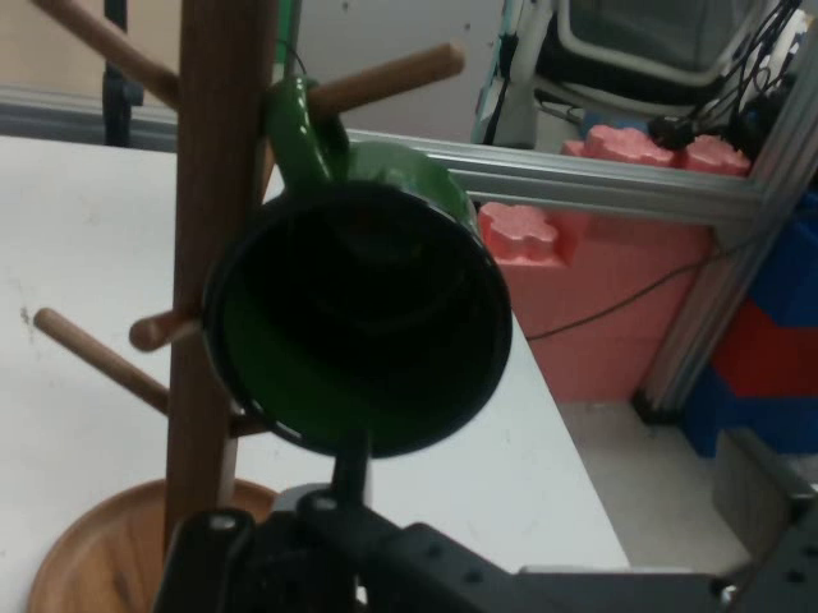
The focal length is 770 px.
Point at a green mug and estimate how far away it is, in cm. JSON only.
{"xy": [359, 309], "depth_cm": 30.9}
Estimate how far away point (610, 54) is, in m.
1.60
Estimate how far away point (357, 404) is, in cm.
26.3
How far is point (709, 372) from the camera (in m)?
1.39
